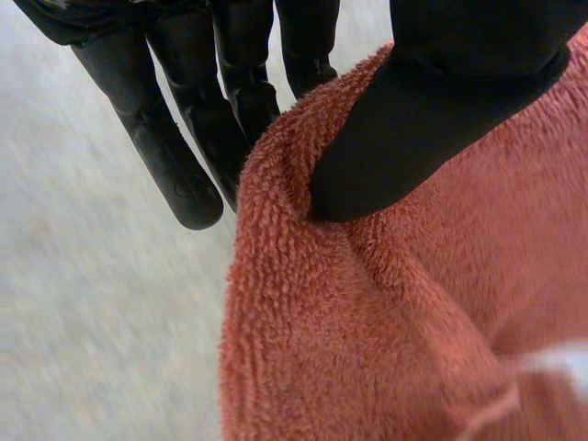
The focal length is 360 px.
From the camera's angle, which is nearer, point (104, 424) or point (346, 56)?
point (104, 424)

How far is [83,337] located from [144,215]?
0.195 meters

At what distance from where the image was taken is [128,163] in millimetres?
567

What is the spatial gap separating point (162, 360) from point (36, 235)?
0.839ft

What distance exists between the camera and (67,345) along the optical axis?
502 millimetres

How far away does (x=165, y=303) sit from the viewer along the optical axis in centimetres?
55.4

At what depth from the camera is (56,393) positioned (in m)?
0.489

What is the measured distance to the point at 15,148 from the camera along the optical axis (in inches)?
20.37

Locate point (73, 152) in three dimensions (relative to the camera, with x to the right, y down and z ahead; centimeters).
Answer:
(-33.7, -10.9, 54.3)

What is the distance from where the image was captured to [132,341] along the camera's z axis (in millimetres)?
530

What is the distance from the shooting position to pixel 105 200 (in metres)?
0.548

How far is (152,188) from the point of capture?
574mm

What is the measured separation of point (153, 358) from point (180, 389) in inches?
2.42

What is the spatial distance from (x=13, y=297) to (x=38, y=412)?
0.158 m

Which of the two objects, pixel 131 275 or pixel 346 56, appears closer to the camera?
pixel 131 275

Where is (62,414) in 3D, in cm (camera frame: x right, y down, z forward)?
(-31.6, 26.1, 48.8)

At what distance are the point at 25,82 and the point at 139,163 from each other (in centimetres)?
19.7

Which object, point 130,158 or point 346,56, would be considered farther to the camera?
point 346,56

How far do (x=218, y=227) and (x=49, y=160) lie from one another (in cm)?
26.7

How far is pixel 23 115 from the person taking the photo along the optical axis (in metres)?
0.528

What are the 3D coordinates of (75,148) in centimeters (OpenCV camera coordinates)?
(-33.3, -11.5, 54.5)
